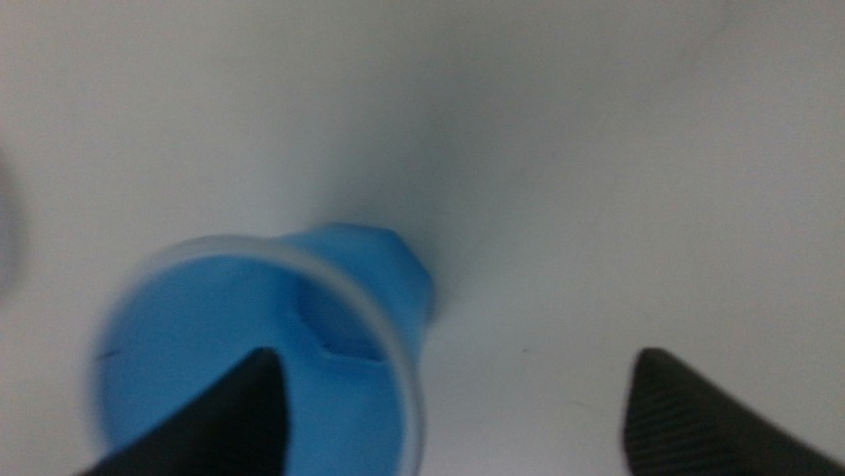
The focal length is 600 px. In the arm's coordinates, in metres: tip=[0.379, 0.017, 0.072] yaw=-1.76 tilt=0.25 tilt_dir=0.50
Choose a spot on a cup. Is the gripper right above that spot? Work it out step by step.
Cup: at (211, 331)
Going straight down, the gripper lands at: (475, 316)
Gap right in the picture ≈ -0.068 m
Gap up in the picture ≈ 0.002 m
Picture right, in the arm's axes = (cos(yaw), sin(yaw)) = (cos(-1.76), sin(-1.76)) = (-0.188, -0.982)
Picture up, in the arm's axes = (-sin(yaw), cos(yaw)) = (0.982, -0.188)
Move = gap right × picture right + gap up × picture up = -0.068 × (-0.188, -0.982) + 0.002 × (0.982, -0.188) = (0.015, 0.066) m
Goal = tip + move = (0.379, 0.017) + (0.015, 0.066) = (0.394, 0.083) m
Length of the move = √(0.015² + 0.066²) = 0.068 m
Lined up (within 0.02 m)? 0.068 ≥ 0.02, so no
